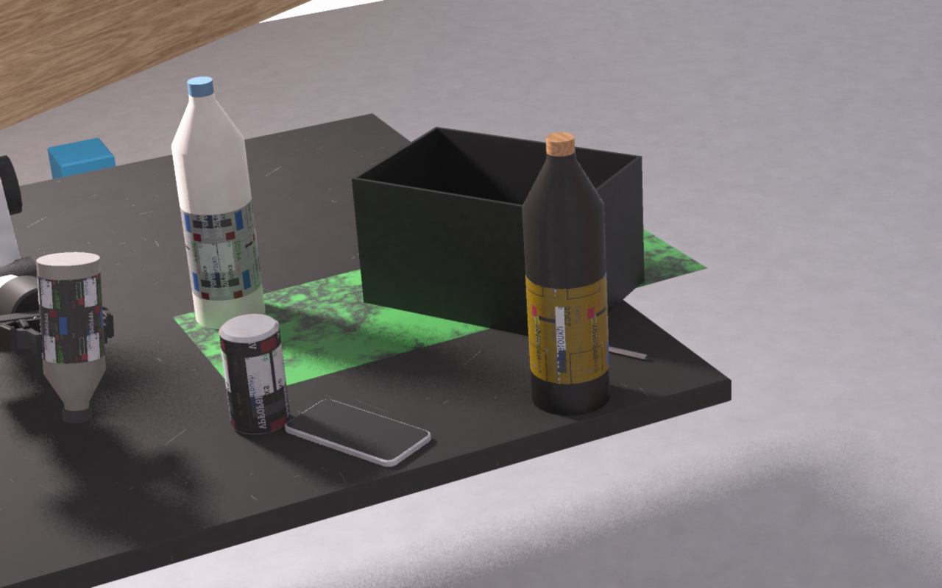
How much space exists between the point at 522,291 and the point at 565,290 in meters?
0.228

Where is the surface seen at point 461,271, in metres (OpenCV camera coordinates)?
(-0.011, -0.027, 2.126)

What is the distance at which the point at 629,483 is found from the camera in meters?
3.510

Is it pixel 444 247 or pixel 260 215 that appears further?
pixel 260 215

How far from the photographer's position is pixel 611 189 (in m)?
2.107

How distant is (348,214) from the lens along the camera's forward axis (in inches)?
98.50

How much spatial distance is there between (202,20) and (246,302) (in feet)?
14.570

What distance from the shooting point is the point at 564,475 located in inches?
139.90

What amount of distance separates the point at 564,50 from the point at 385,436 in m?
4.396

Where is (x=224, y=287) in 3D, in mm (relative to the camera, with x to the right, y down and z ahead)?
(-304, -9, 2157)

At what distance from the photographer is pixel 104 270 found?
2371 millimetres

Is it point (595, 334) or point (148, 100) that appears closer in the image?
point (595, 334)

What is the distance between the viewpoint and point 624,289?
7.180 ft

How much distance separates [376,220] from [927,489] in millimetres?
1686

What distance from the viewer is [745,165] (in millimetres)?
5051

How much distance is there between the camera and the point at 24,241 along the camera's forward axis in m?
2.483

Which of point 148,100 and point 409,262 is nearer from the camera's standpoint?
point 409,262
